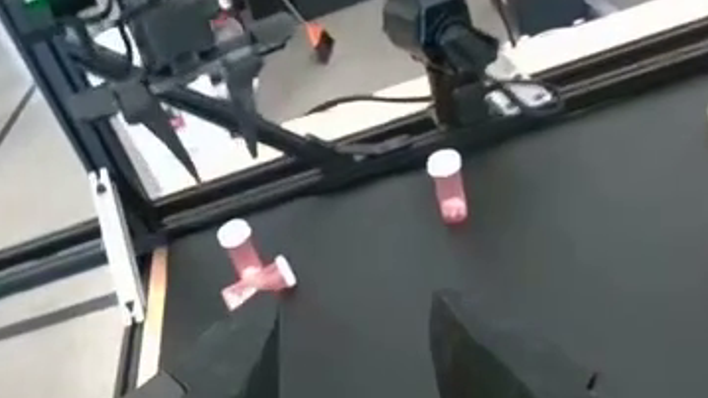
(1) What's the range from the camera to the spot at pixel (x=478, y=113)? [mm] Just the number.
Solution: 663
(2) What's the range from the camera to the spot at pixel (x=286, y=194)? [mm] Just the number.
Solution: 669
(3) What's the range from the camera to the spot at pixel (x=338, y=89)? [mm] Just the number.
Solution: 2864
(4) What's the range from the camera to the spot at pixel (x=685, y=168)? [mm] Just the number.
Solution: 569
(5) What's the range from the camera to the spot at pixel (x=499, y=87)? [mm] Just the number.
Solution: 689
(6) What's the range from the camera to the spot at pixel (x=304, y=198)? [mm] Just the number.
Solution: 677
